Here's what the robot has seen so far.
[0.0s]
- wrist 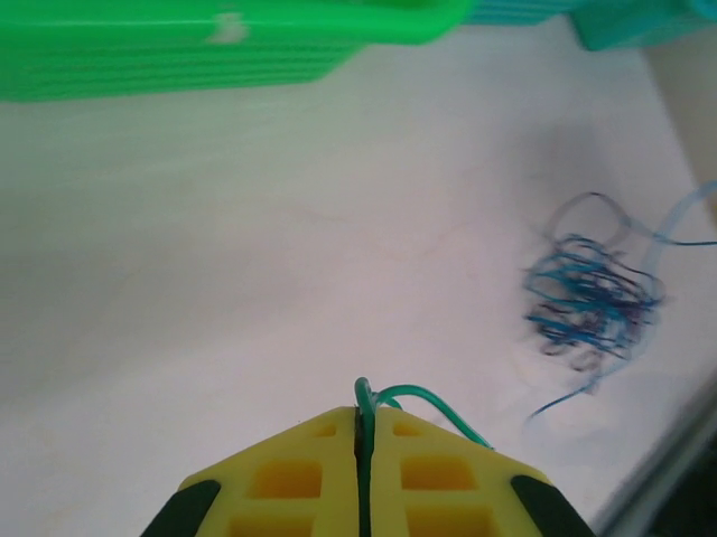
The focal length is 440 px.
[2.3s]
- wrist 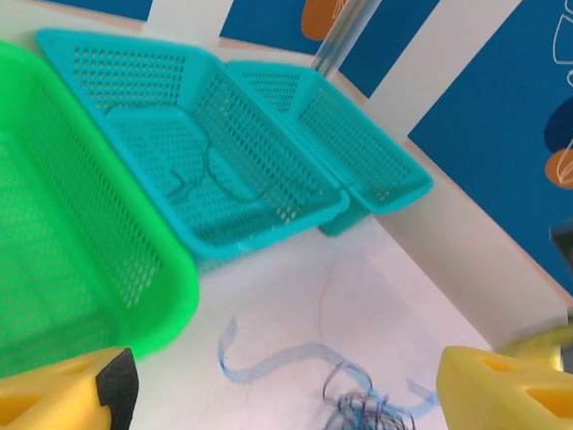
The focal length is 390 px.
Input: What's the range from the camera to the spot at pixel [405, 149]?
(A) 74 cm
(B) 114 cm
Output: (A) 74 cm
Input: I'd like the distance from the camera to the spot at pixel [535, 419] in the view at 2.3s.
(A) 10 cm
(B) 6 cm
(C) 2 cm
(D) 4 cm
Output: (B) 6 cm
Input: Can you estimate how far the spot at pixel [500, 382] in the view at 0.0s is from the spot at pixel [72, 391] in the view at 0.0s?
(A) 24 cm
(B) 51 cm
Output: (A) 24 cm
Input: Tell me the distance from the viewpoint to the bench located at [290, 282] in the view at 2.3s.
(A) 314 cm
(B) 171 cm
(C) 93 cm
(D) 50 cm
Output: (D) 50 cm
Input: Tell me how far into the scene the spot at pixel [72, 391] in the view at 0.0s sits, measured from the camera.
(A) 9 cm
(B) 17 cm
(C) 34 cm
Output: (B) 17 cm
